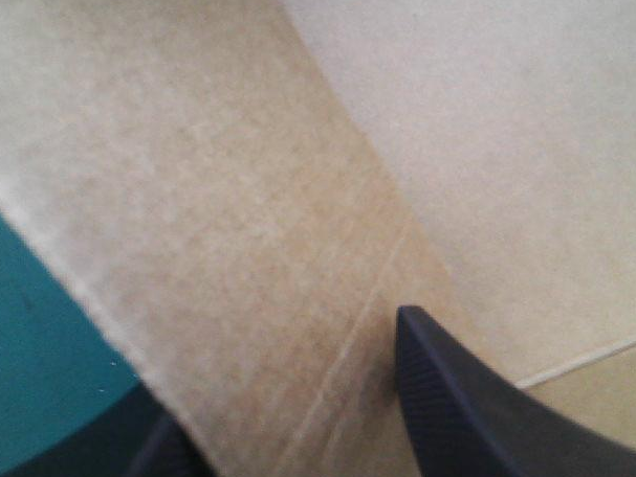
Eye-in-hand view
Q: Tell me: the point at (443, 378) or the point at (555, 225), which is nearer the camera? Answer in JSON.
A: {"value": "point at (443, 378)"}
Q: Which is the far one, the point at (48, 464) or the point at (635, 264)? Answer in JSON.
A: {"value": "point at (635, 264)"}
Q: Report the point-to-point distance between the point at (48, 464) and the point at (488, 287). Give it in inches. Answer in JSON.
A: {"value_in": 6.7}
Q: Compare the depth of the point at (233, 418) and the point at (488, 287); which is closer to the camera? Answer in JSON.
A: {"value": "point at (233, 418)"}
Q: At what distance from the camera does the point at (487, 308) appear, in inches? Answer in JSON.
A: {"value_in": 8.1}
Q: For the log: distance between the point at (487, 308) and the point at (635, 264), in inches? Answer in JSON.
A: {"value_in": 2.1}
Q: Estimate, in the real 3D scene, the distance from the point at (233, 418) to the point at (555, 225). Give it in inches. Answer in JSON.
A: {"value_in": 6.2}
